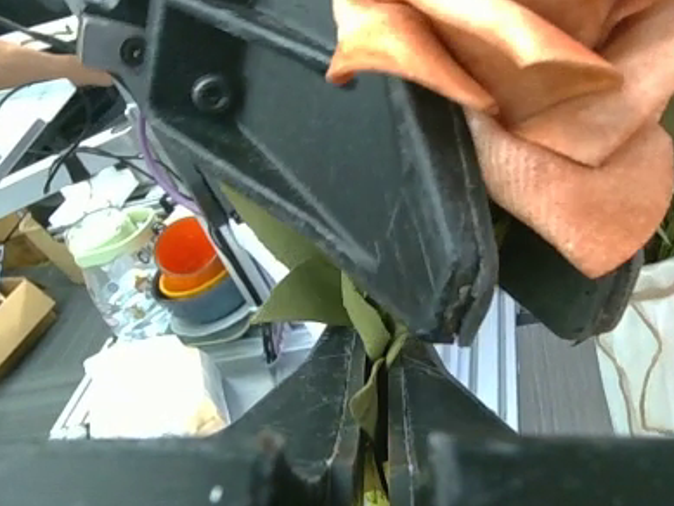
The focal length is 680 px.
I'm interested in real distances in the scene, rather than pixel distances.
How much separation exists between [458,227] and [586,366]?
0.606 m

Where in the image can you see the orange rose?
(543, 26)

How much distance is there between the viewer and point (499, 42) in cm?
7.8

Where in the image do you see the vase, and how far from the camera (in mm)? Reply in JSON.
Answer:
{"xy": [666, 352], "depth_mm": 392}

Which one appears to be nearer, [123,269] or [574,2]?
[574,2]

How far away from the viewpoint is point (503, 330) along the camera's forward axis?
71.6 centimetres

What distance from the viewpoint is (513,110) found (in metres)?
0.085

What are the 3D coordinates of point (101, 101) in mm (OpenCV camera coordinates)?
(-228, -148, 676)

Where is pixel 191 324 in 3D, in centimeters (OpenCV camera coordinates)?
(-18.2, 9.1, 87.5)

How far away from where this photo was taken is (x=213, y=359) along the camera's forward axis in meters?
0.870

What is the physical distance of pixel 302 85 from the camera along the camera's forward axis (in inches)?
4.39

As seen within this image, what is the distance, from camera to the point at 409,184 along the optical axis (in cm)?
9.0

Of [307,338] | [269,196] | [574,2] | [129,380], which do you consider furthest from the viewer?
[307,338]

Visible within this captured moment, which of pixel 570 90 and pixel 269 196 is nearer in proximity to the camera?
pixel 570 90

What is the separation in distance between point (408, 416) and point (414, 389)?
0.012 metres

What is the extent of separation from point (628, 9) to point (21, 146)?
54.0 cm

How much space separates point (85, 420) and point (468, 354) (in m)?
0.433

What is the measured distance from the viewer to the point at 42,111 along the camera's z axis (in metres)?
0.558

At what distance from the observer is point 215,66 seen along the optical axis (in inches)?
5.06
